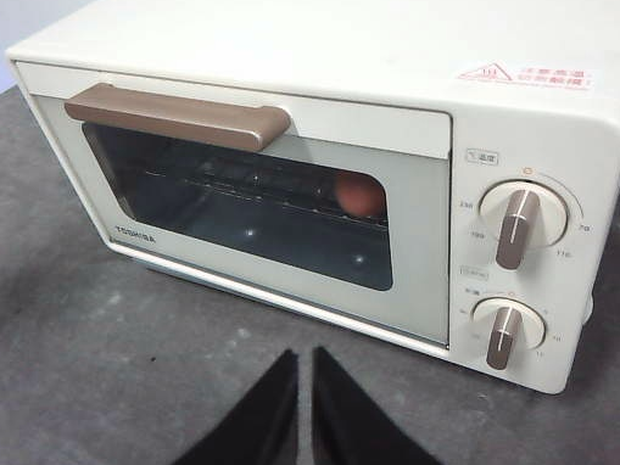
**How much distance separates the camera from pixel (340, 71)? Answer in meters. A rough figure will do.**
0.26 meters

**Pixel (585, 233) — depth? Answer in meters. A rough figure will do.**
0.23 meters

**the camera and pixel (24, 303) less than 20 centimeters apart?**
no

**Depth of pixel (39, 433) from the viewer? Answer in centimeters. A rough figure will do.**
37 centimeters

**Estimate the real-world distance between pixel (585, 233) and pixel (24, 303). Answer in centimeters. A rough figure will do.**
43 centimeters

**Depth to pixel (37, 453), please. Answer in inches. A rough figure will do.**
14 inches

